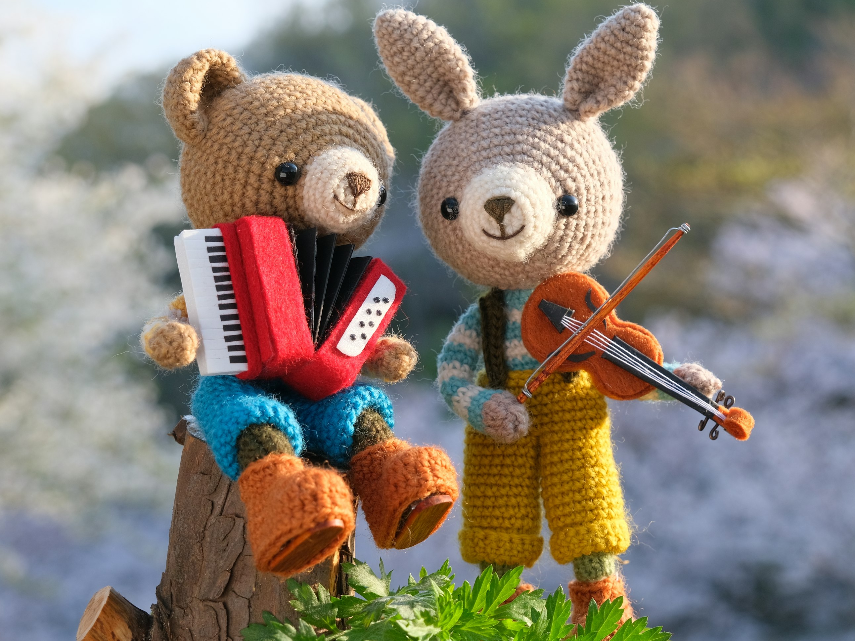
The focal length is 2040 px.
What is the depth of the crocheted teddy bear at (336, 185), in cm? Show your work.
Opposite edges: (214, 49), (313, 566)
True size ≈ 16.6 cm
Size in the image = √((313 - 214)² + (566 - 49)²) = 526 px
Distance from the camera = focal length · true size / size in the image = 2040 · 16.6 / 526 = 64.4 cm
